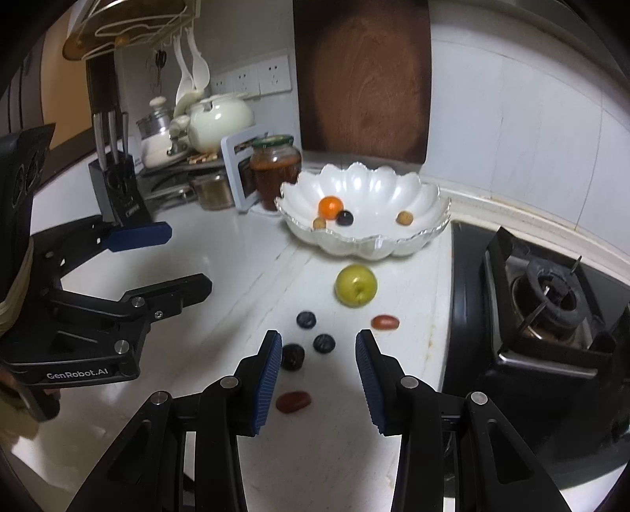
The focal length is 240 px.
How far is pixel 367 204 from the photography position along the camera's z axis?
461 mm

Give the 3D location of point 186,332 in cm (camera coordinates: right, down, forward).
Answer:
(-16.6, 7.8, 26.7)

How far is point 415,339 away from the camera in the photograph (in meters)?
0.241

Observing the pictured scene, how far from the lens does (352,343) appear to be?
9.72 inches

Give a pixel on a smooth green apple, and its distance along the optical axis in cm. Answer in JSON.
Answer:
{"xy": [355, 290], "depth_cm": 26.0}

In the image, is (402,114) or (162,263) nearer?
(402,114)

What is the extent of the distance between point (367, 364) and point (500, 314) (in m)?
0.218

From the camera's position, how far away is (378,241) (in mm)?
271

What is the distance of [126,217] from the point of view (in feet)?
1.418

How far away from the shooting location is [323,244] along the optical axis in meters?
0.312

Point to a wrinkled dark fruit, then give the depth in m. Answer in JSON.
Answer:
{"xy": [292, 357], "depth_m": 0.217}

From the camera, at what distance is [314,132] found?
1.495 feet

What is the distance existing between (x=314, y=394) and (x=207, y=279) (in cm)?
14.8

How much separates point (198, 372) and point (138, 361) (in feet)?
0.576

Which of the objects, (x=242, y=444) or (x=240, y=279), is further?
(x=240, y=279)

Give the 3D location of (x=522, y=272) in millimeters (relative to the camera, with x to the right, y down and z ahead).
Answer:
(320, 2, 281)

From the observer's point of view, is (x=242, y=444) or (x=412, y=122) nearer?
(x=242, y=444)

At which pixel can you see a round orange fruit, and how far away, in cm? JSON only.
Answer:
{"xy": [330, 206], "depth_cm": 40.3}

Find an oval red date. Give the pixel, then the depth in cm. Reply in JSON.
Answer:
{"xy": [385, 322], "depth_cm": 24.9}

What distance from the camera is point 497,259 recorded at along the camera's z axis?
26.3 centimetres

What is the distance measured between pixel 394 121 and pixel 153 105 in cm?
58.4
